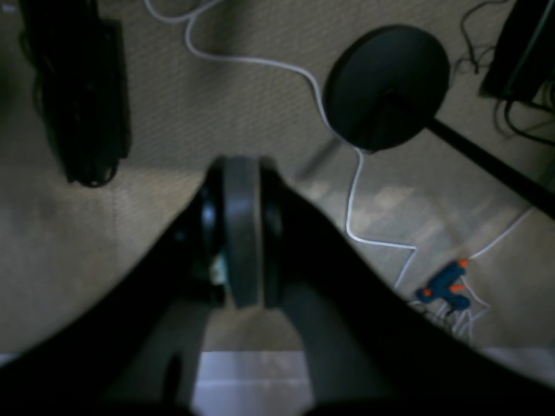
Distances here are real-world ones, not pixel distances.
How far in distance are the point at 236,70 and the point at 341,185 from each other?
32.7 centimetres

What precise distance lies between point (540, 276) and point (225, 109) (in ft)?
3.523

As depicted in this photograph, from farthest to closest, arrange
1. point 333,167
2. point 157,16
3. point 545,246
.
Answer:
point 545,246 > point 333,167 > point 157,16

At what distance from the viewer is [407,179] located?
2.608ft

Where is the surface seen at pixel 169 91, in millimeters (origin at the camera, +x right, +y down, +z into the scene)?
(-179, -191, 577)

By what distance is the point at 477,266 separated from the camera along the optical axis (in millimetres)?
1020

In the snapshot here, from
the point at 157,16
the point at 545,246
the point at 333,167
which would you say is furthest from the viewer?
the point at 545,246

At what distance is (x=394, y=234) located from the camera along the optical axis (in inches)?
34.95

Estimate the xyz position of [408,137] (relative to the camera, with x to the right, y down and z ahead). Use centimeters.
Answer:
(24.7, -13.5, 69.8)

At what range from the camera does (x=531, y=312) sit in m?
1.233

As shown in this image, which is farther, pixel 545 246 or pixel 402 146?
pixel 545 246

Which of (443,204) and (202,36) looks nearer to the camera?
(202,36)

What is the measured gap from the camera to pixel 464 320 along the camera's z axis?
1175mm

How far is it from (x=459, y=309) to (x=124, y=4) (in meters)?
1.142

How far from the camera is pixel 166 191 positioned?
0.684 meters

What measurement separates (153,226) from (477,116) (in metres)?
0.688

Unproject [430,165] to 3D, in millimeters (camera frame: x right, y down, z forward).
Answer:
(324, -90, 786)

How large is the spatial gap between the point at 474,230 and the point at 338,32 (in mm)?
637

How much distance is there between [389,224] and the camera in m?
0.863

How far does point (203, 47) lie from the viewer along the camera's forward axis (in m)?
0.550

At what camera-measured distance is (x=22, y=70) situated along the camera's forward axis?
512 mm

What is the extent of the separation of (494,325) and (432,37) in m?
1.039

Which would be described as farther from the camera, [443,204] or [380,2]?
[443,204]
